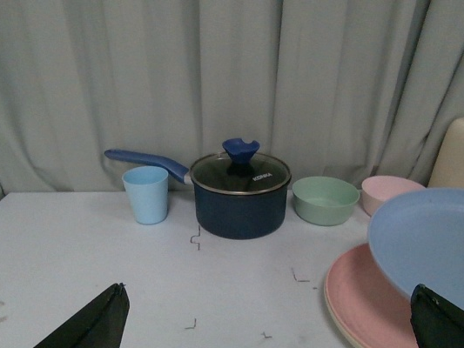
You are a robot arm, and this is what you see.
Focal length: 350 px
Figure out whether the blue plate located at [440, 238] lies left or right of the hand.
Right, I think.
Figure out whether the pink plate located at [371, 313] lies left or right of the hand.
Right, I think.
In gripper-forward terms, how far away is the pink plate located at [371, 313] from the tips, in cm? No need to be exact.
About 23 cm.
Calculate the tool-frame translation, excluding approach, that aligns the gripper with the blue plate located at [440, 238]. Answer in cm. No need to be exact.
Move the gripper 25 cm right and 17 cm down.
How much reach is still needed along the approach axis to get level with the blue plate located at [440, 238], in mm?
Still 273 mm.
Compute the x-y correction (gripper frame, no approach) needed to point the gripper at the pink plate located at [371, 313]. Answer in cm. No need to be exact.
The sideways and vertical offset from the gripper's axis to the pink plate located at [371, 313] is 16 cm right and 25 cm down.
